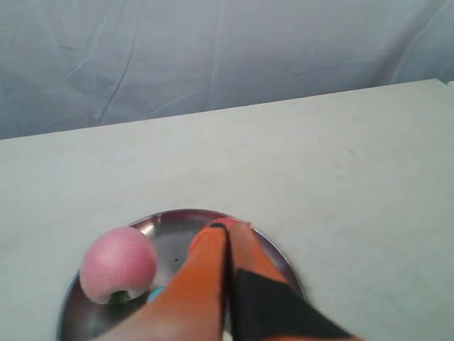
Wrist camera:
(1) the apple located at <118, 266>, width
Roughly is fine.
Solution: About 7 cm.
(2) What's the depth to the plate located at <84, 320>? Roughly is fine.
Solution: About 36 cm.
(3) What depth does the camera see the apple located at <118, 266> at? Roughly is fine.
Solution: About 34 cm.
